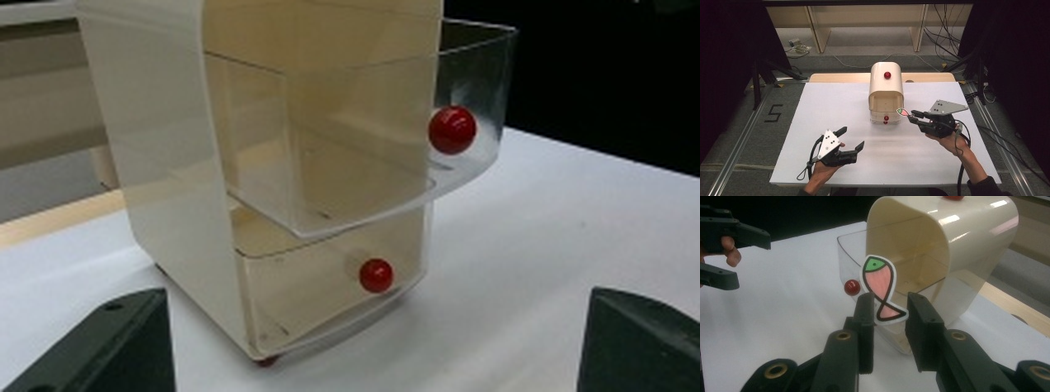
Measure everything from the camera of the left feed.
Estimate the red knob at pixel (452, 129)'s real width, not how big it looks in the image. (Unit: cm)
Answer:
1.7
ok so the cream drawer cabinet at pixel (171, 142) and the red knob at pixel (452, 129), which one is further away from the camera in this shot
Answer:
cream drawer cabinet
